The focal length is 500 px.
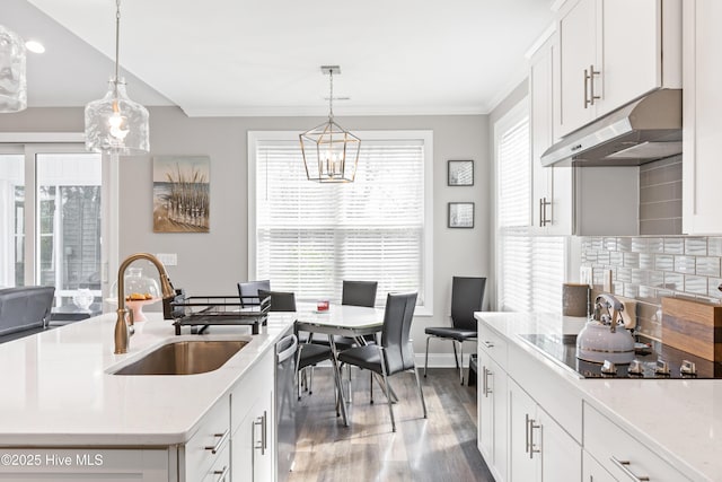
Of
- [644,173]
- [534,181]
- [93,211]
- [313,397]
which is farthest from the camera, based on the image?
[93,211]

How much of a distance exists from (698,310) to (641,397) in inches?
24.7

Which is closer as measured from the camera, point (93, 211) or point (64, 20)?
point (64, 20)

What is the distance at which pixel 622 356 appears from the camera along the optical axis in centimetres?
173

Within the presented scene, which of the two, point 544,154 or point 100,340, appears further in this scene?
point 544,154

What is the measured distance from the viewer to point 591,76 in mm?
2029

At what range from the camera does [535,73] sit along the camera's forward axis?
2.81 m

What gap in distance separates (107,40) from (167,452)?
9.88 feet

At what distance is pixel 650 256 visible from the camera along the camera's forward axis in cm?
228

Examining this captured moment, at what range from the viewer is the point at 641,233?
7.89 feet

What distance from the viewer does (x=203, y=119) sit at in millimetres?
5113

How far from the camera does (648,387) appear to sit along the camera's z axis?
1464 mm

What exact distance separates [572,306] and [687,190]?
1409 mm

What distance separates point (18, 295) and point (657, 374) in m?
3.57

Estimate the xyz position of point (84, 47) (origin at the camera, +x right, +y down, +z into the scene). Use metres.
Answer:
(-2.04, -1.42, 3.70)

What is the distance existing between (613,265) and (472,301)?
2166mm

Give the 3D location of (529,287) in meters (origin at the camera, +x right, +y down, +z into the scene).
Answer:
(1.33, 0.36, 3.96)

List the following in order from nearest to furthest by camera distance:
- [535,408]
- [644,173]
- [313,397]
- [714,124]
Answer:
[714,124] → [535,408] → [644,173] → [313,397]

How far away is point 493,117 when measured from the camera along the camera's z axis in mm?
4863

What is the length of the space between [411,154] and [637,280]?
307 centimetres

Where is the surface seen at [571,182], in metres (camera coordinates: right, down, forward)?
(1.02, -0.28, 2.44)

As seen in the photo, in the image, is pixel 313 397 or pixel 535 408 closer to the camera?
pixel 535 408

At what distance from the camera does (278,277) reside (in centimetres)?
521
